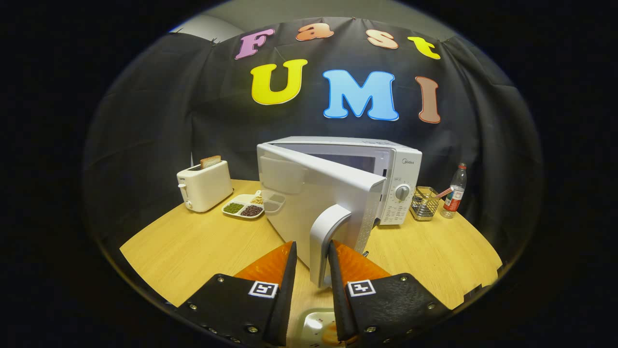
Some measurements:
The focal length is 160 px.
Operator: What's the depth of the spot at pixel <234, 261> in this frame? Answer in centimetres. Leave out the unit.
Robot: 26.8
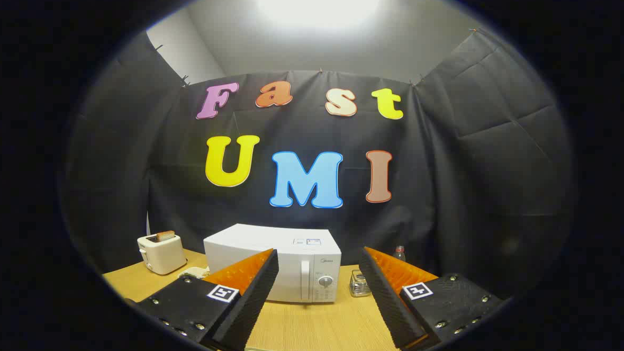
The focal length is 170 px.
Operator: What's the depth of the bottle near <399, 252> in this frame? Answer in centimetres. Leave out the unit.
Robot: 45.3
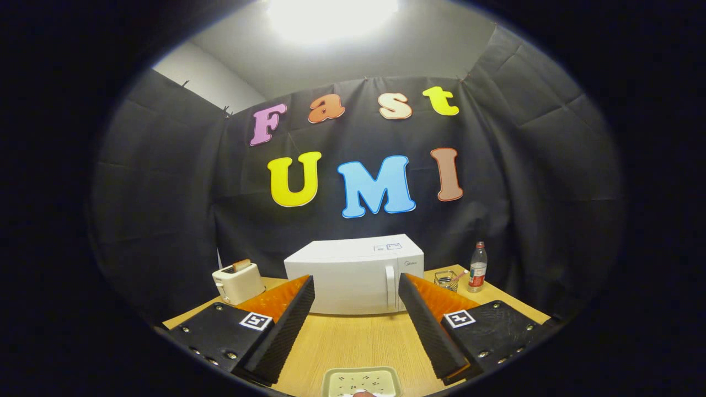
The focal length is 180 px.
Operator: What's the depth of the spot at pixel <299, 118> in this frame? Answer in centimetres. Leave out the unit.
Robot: 93.1
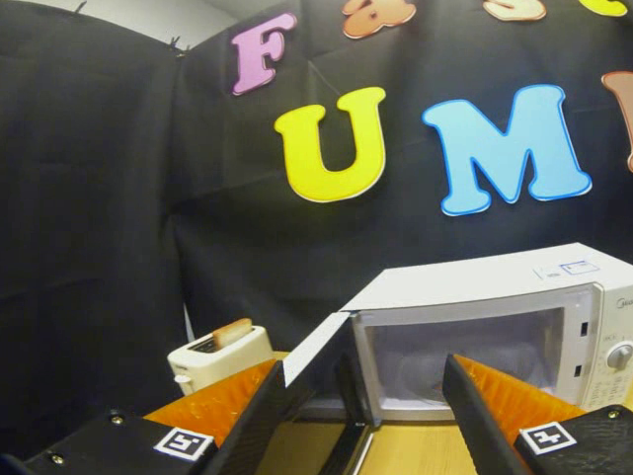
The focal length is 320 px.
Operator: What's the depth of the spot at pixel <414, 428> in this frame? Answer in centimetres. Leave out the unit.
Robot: 36.7
